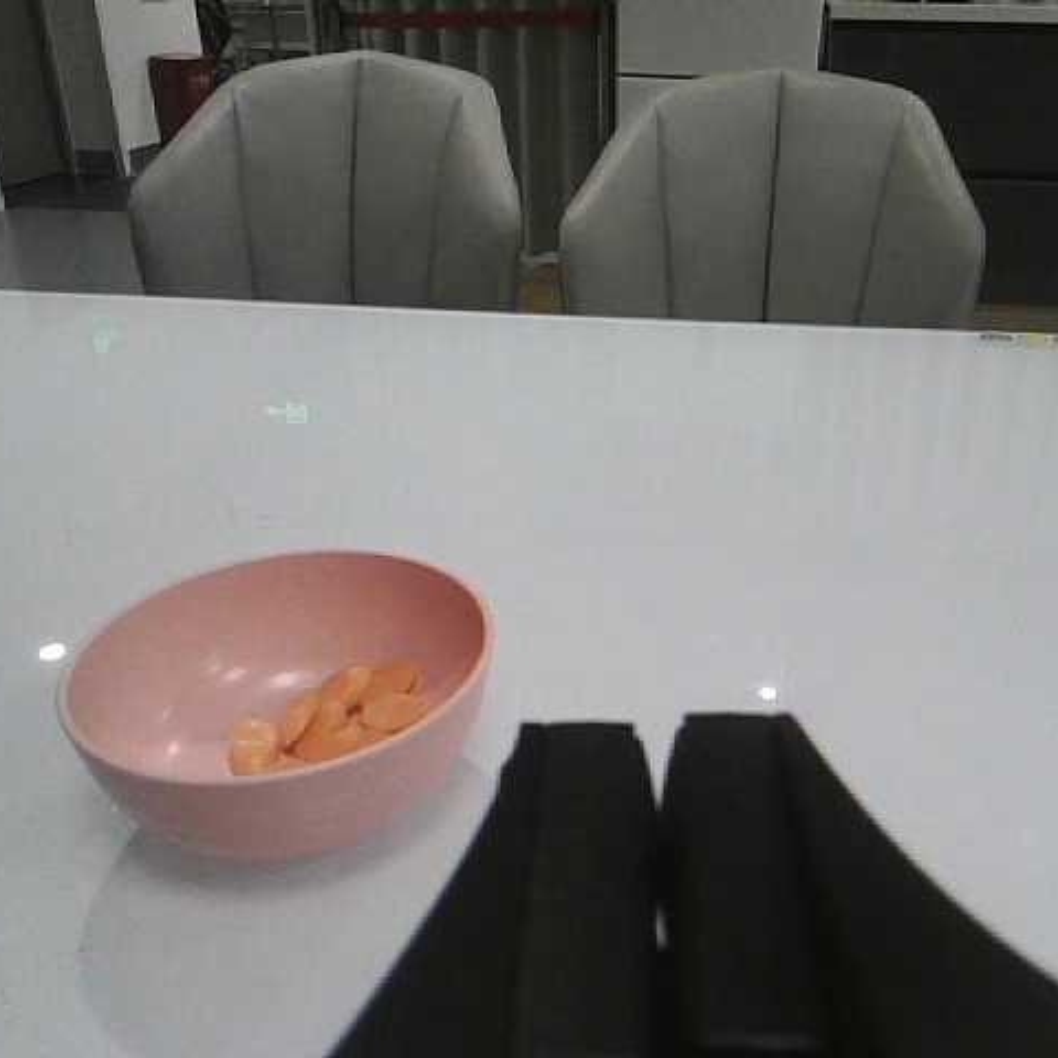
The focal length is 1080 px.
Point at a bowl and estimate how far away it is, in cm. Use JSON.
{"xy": [221, 649], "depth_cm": 39.6}
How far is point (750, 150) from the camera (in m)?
1.301
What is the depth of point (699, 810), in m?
0.103
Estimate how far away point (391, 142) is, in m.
1.363
